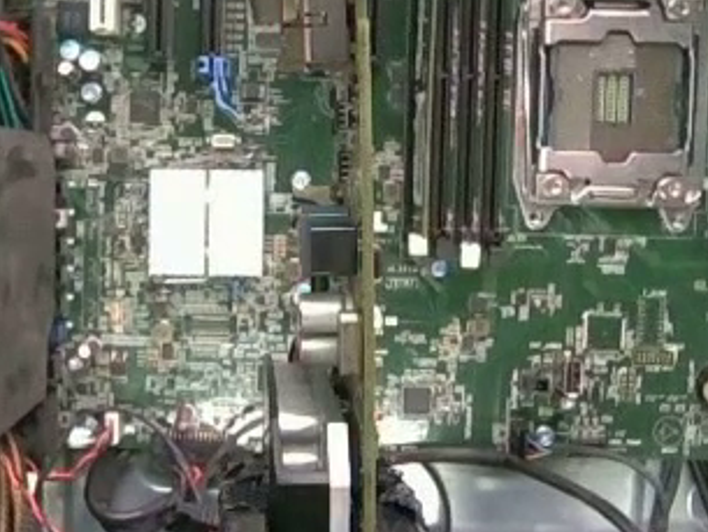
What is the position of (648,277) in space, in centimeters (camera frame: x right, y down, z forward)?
(11.6, 0.4, 37.4)

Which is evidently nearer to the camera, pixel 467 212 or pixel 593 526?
pixel 467 212

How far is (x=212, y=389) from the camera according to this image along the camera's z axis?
0.363 metres

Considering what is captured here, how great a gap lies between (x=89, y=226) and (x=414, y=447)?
0.156 meters

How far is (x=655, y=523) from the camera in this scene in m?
0.399

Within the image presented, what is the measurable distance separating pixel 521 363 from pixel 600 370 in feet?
0.105

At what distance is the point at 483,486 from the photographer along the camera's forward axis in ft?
1.261

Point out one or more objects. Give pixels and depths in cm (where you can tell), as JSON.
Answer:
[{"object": "gpu", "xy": [360, 340]}, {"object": "empty processor socket", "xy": [613, 101], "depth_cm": 36.3}]

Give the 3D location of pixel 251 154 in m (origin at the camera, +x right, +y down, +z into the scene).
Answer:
(-0.040, -0.043, 0.353)

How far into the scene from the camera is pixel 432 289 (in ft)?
1.203

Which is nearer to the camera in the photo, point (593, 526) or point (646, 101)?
point (646, 101)

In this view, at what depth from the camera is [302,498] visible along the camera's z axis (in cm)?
12.9

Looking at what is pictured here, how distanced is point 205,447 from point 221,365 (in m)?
0.033

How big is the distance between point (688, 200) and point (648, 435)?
9.5 cm

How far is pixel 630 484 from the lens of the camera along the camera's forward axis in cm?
39.1

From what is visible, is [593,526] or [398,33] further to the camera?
[593,526]

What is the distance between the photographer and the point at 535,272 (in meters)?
0.370

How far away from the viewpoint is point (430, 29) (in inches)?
13.91
